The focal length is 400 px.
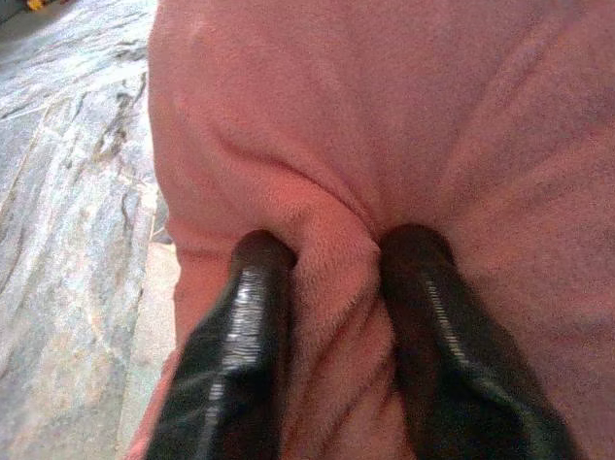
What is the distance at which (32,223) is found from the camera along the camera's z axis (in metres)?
0.692

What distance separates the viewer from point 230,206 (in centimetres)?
10.1

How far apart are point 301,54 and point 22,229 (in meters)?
0.780

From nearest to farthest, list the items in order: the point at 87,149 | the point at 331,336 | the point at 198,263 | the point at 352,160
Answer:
the point at 331,336
the point at 352,160
the point at 198,263
the point at 87,149

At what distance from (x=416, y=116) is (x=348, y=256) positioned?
0.035 metres

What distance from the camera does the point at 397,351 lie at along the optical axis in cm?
7.4

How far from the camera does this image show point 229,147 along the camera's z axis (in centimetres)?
9.6

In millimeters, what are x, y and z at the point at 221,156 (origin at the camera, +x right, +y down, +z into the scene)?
(-21, -18, 97)

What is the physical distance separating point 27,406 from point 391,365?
58.4 centimetres

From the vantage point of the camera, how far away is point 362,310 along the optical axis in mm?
75

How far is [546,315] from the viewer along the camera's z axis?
0.252 feet

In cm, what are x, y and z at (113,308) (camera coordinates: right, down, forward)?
(-26.4, 10.7, 53.7)

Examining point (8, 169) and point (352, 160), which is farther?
point (8, 169)

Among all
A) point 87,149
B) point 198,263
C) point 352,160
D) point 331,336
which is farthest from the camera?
point 87,149

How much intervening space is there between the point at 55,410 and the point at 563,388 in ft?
1.857

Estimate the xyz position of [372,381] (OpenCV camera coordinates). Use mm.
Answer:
(12, 28, 73)

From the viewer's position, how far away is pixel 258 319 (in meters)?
0.062

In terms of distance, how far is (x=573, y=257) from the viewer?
0.074 metres

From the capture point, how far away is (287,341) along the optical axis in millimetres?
65

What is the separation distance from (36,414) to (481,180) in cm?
58.8

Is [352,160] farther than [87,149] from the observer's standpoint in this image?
No

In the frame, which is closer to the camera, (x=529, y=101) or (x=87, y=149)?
(x=529, y=101)

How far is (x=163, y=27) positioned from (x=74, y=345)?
52.8cm
